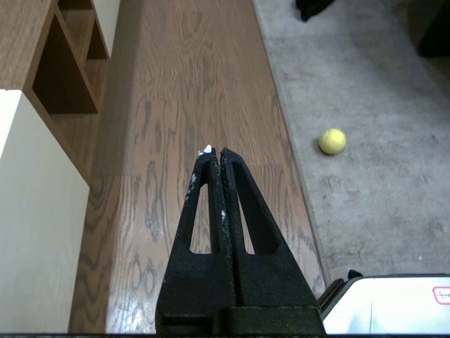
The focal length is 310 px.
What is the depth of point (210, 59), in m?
0.972
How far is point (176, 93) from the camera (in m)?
0.912
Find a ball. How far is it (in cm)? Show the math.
Location: (333, 139)
Opposite edges: (322, 151), (341, 132)
Size in pixels = √((341 - 322)² + (151 - 132)²) = 27 px
True size ≈ 6.6 cm
Distance = focal length · true size / size in pixels = 310 · 6.6 / 27 = 75.8 cm
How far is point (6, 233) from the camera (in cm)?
35.1
